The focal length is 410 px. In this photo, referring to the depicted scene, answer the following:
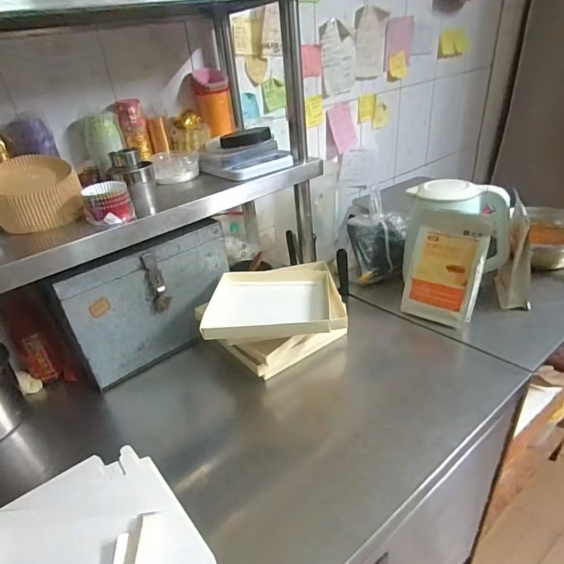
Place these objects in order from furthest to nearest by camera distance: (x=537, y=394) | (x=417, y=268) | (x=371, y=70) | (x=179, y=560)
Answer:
(x=371, y=70) → (x=537, y=394) → (x=417, y=268) → (x=179, y=560)

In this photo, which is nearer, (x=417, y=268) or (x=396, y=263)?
(x=417, y=268)

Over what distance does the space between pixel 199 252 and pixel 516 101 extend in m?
1.660

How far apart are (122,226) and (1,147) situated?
0.901 feet

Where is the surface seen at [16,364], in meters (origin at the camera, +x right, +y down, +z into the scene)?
(-0.531, 0.166, 0.786)

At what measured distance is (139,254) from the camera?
2.530 feet

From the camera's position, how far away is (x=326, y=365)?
83.4cm

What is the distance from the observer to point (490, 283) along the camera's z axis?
3.401 feet

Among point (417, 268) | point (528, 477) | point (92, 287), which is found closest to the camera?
point (92, 287)

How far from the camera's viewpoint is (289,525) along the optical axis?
55.2 cm

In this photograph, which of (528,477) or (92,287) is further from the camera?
(528,477)

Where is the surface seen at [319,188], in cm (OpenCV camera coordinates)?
(8.9, -22.8, 107.4)

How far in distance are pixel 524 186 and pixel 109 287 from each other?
1854 millimetres

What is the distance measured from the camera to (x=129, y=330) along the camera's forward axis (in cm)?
80.1

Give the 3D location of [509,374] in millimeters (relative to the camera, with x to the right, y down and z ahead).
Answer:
(403, 168, 746)

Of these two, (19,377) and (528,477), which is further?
(528,477)

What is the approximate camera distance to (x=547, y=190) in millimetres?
1881

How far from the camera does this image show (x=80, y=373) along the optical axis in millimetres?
866

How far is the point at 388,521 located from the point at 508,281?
613 mm

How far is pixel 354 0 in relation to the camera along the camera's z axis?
121.6 centimetres

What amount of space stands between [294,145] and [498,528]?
3.755 feet

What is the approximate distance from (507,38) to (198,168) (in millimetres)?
1519

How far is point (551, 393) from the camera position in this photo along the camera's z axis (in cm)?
106.5
